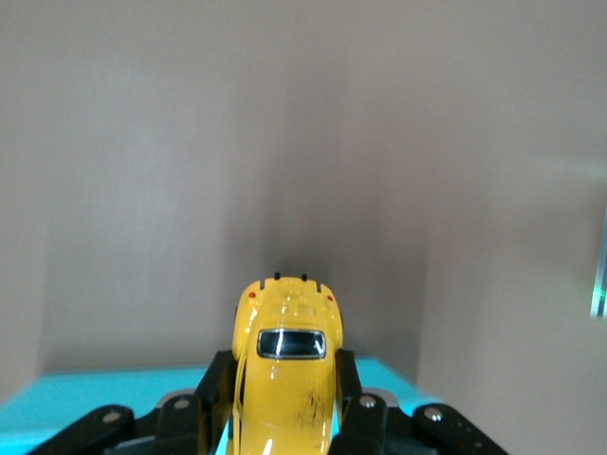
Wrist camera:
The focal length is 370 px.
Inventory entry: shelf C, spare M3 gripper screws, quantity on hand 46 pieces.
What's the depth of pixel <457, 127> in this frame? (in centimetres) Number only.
36.5

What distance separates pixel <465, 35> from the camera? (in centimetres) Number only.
36.0

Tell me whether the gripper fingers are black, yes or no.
Yes, they are black.

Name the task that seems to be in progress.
Gripping a toy car

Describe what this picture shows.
A yellow toy car is held between two black gripper fingers, with a bright blue surface behind them and a plain grey surface filling most of the view.

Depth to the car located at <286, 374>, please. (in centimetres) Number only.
14.0

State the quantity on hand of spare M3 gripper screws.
There are 46 pieces on hand.

